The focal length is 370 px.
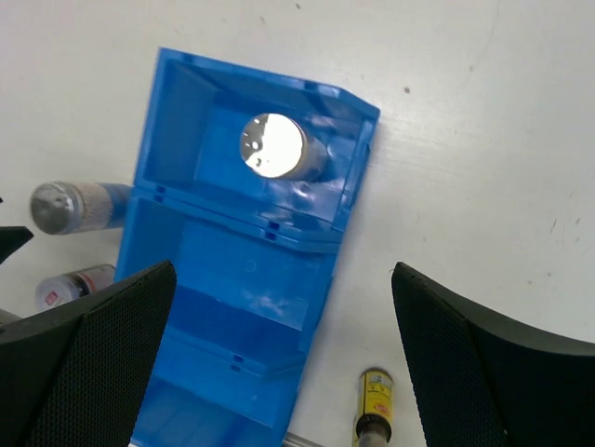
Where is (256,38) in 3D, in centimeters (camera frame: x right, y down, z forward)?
(-5.4, -24.5, 46.5)

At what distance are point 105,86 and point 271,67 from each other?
0.252 meters

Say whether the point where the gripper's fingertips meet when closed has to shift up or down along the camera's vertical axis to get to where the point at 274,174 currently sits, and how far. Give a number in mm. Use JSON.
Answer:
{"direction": "up", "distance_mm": 64}

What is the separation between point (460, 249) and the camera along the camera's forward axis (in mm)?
433

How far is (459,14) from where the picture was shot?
409mm

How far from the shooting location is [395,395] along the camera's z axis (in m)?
0.468

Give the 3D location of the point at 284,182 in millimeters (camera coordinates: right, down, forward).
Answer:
(-18, -60, 474)

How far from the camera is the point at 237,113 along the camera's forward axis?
0.477 m

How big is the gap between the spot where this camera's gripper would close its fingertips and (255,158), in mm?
193

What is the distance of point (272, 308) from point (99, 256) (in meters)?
0.286

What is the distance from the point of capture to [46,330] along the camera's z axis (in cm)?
7.9

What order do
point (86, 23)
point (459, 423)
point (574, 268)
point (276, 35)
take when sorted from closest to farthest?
point (459, 423) < point (574, 268) < point (276, 35) < point (86, 23)

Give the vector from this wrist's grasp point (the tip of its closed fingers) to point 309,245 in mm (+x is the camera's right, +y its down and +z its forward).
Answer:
(18, 0, 225)

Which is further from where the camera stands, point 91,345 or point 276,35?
point 276,35

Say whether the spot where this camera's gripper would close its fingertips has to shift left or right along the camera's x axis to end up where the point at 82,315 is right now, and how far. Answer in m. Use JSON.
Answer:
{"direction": "left", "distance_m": 0.047}

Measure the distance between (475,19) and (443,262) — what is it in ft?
0.916

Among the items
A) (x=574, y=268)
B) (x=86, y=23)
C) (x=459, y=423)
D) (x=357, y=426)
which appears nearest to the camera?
(x=459, y=423)

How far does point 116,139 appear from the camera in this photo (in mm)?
526

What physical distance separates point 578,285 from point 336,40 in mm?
401

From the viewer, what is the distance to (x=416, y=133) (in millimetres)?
432

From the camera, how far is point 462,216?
429 mm

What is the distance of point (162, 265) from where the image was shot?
5.48 inches

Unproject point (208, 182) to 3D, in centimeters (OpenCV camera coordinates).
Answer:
(-12.2, -6.4, 49.8)

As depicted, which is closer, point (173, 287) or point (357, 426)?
point (173, 287)

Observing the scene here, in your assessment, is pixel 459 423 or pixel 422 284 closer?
pixel 459 423

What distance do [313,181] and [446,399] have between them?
0.382m

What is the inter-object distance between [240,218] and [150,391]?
1.034ft
